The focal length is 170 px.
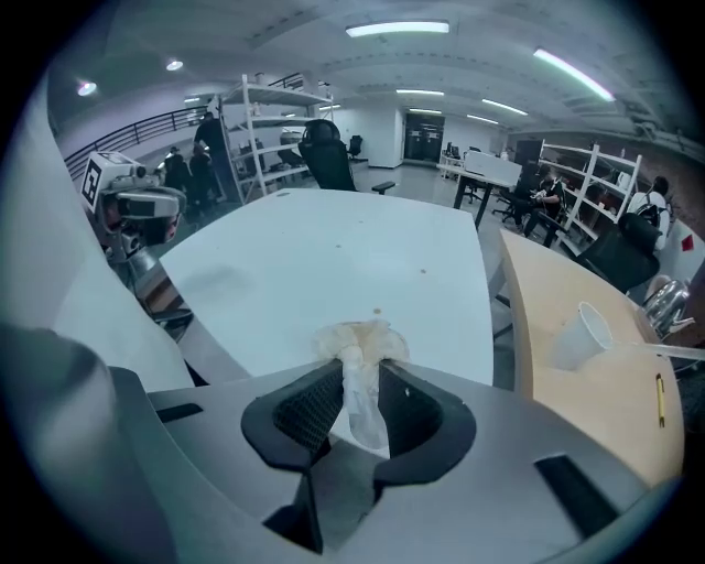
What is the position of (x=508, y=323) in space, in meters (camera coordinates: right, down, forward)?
(1.129, 0.326, 0.994)

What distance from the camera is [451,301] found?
207mm

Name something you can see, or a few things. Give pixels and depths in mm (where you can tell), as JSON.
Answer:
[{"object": "crumpled white tissue", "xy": [358, 353], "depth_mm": 105}, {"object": "white paper cup", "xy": [579, 336]}]

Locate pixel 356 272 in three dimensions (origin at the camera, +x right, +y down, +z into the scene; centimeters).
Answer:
(-0.5, -1.2, 25.1)

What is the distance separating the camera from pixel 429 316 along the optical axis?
0.191 m

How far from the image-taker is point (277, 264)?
0.269 metres

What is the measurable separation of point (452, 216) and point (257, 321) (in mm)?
509

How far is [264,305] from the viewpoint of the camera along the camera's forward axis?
206 millimetres

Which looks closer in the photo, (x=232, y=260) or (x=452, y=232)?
(x=232, y=260)

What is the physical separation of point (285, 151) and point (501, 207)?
467.2cm

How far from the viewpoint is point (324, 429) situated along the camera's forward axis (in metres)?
0.074

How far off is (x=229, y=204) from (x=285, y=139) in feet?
4.991

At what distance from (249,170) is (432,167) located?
6496 millimetres

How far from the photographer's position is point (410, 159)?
18.541 feet

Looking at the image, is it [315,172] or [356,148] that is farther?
[356,148]

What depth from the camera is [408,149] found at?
5443 mm

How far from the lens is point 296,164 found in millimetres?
2573

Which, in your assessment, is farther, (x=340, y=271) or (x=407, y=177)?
(x=407, y=177)
